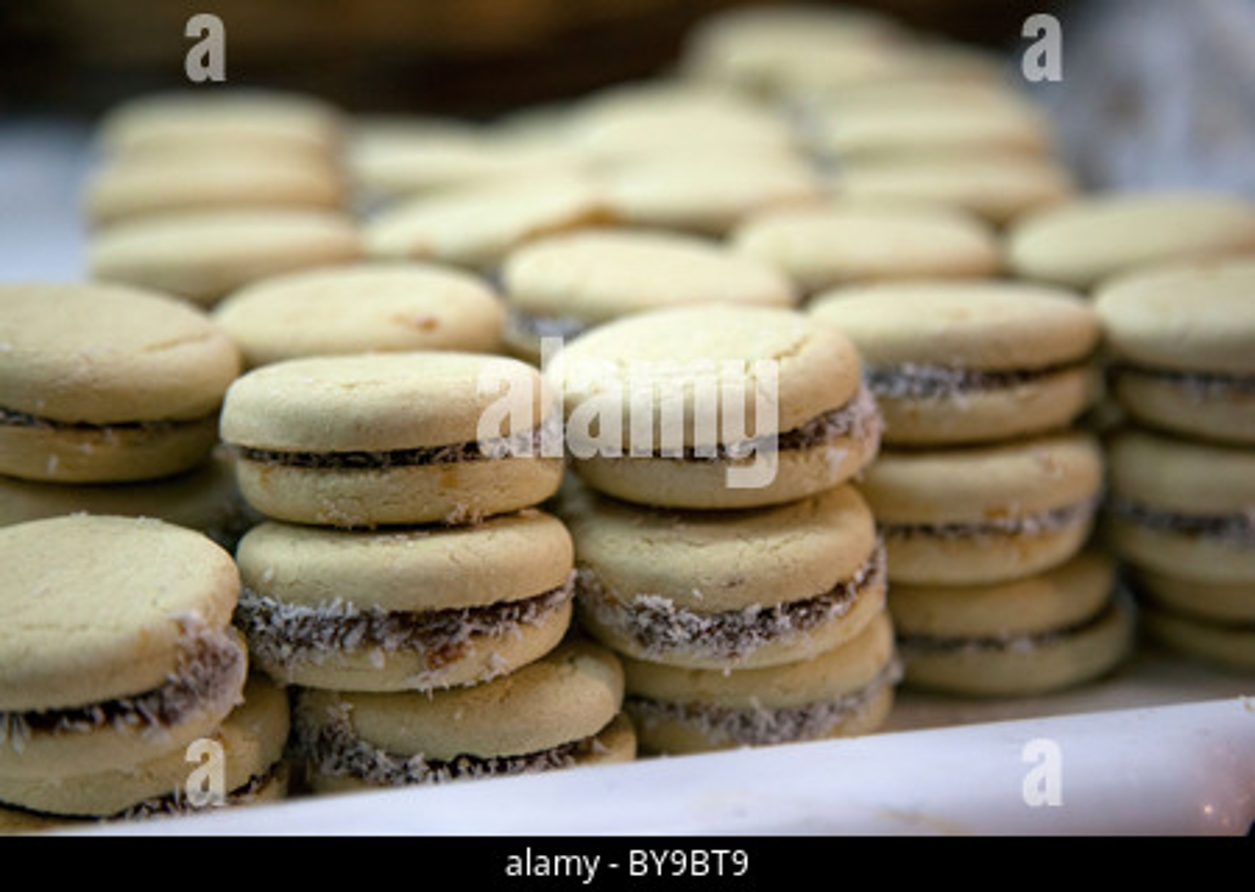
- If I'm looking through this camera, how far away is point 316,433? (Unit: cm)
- I'd estimate 34.6cm.
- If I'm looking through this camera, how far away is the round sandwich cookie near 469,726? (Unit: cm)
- I'd estimate 35.6cm.
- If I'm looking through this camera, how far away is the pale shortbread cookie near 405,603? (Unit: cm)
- I'd estimate 34.2cm.
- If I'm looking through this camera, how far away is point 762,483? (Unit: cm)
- I'd estimate 36.7cm.
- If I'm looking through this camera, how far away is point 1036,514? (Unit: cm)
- I'd estimate 41.1cm.
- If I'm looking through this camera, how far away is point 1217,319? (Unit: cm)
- I'd estimate 41.3cm.
